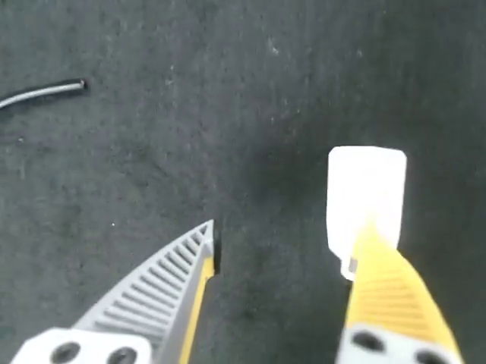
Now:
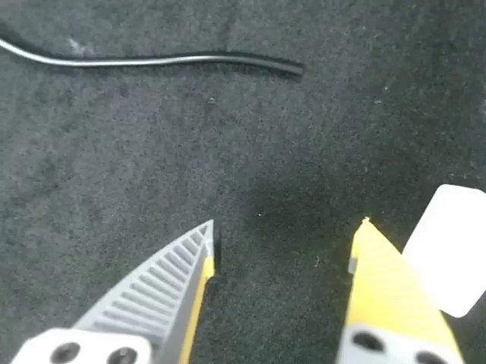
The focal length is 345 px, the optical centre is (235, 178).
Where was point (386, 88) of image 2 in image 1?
[172, 67]
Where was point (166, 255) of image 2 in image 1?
on the gripper
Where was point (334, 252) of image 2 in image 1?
hidden
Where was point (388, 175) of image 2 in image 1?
[212, 144]
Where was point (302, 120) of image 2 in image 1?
[110, 126]
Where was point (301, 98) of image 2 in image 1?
[99, 107]
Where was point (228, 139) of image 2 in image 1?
[52, 168]
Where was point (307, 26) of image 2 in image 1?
[75, 43]
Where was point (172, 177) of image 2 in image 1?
[19, 221]
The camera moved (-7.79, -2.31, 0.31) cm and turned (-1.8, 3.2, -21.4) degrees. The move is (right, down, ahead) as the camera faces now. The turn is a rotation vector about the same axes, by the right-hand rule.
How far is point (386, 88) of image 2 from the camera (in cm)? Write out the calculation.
Match in image 1: (172, 67)
Lens distortion: small
With the camera's turn undone = (172, 67) rotated by (1.8, -3.2, 21.4) degrees = (200, 35)
Parallax in x = 200 - 386 = -186 px
Pixels from centre = 200 - 235 = -35 px
Depth = (focal length × move right - pixels from centre × move ahead) / parallax = (345 × (-7.79) - (-35) × 0.31) / (-186) = (-2687.55 - (-10.85)) / (-186) = -2676.7 / (-186) = 14.4 cm
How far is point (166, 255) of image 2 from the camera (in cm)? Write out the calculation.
Match in image 1: it moves with the camera, so can't triangulate
Estimated depth ≈ 10.8 cm
